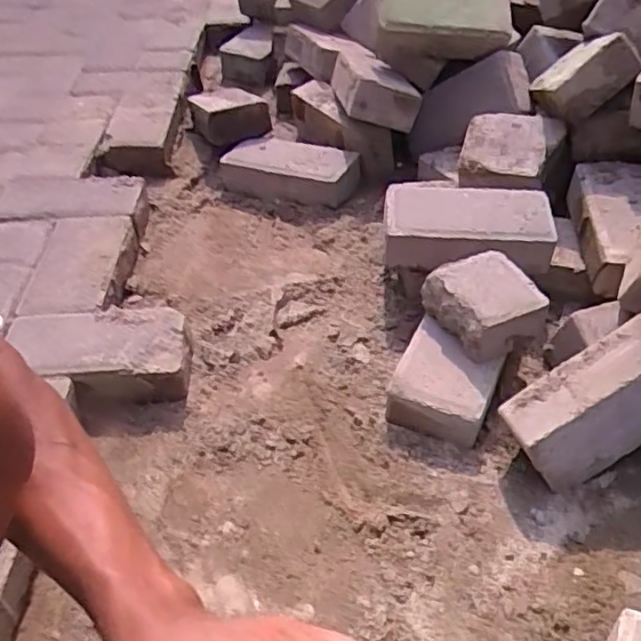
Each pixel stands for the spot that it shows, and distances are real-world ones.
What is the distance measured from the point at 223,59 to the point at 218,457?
3.196ft

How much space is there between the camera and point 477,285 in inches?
29.06

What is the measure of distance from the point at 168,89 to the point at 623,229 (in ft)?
2.778

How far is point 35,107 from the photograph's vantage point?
1.185m

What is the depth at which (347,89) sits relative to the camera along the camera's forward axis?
3.344 ft

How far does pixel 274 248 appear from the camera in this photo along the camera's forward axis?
0.981 meters

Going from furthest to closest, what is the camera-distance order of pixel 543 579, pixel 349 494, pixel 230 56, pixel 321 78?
pixel 230 56 > pixel 321 78 > pixel 349 494 > pixel 543 579

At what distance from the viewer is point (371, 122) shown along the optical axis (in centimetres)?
100.5

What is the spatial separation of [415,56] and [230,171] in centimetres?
34.3

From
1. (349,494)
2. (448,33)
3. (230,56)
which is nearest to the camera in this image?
(349,494)

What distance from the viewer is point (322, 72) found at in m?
1.168

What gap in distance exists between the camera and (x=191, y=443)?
73.0cm

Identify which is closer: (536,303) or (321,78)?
(536,303)

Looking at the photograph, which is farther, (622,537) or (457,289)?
(457,289)

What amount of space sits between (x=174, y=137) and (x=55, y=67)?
0.318m

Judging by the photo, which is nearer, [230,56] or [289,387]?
[289,387]

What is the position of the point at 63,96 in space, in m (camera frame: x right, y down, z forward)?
(-0.463, -0.403, 1.206)

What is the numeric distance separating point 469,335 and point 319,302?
0.823 feet

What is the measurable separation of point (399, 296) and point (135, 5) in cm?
109.0

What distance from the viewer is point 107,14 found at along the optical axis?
1.519 m

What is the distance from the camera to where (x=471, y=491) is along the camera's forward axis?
67.7 centimetres

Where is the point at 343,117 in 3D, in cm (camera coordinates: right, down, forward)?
(3.6, -32.1, 104.5)

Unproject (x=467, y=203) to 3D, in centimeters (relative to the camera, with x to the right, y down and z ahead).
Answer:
(18.6, -14.7, 82.8)
